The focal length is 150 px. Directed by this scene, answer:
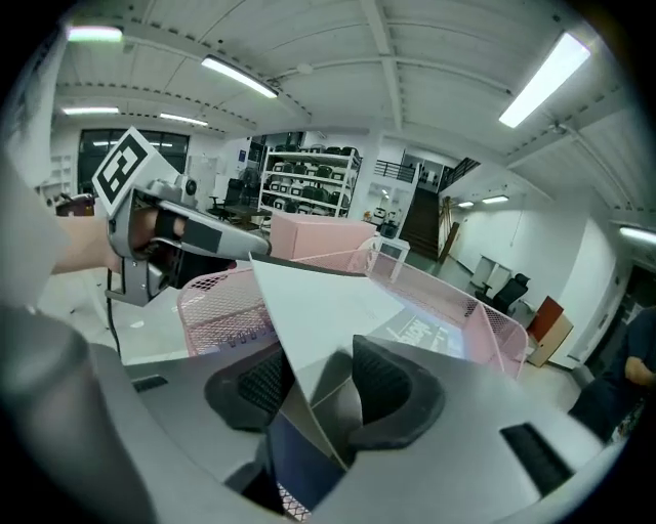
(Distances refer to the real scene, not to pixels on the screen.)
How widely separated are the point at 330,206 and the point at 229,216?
2467 mm

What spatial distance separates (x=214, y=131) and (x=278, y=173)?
3541 mm

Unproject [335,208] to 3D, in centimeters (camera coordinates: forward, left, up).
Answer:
(262.4, -17.1, 89.3)

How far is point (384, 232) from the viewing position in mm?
2349

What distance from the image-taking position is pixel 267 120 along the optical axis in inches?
120.15

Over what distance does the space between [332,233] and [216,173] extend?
245.69 inches

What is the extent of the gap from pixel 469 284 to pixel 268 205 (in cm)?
529.6

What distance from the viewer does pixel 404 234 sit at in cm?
512.4

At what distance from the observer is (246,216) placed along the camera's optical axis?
286.5cm

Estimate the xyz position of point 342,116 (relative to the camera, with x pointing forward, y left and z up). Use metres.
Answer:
(2.422, -0.338, 2.857)

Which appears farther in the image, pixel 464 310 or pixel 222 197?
pixel 222 197

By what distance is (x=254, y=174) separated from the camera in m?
5.29

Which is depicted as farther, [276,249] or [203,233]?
[276,249]

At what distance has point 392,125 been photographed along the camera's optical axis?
214.3cm

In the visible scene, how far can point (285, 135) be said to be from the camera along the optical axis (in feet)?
21.05

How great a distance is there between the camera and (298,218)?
0.20 meters

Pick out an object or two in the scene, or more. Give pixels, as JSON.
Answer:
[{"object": "notebook", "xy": [318, 306]}]

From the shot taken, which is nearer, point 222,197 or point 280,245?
point 280,245
